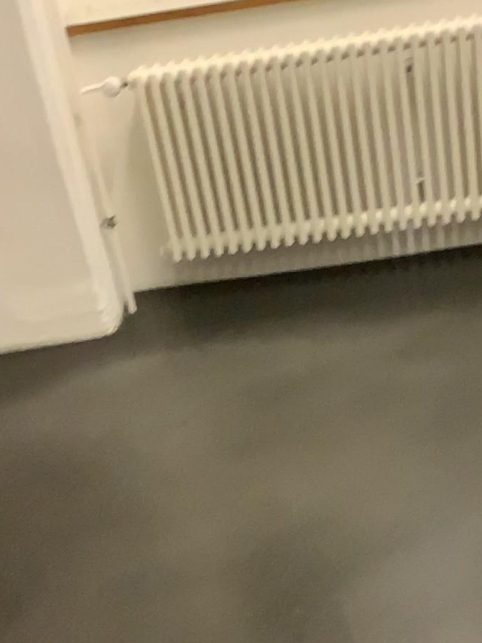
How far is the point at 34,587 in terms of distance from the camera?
2416 mm

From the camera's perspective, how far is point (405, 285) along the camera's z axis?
3.58 m

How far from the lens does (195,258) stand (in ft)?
12.5

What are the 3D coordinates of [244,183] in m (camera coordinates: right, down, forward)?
(0.01, -0.43, 3.61)

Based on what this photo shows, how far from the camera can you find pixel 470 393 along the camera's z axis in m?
2.85

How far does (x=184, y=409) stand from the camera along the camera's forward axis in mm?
3054

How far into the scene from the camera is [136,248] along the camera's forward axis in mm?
3741

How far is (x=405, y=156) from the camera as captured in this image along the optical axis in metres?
3.57

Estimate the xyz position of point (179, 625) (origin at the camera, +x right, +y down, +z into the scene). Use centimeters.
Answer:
(-12, 59, 221)

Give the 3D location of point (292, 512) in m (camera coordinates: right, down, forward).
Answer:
(0.11, 0.42, 2.51)

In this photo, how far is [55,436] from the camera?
304 cm

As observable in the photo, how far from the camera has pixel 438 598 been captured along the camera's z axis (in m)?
2.13
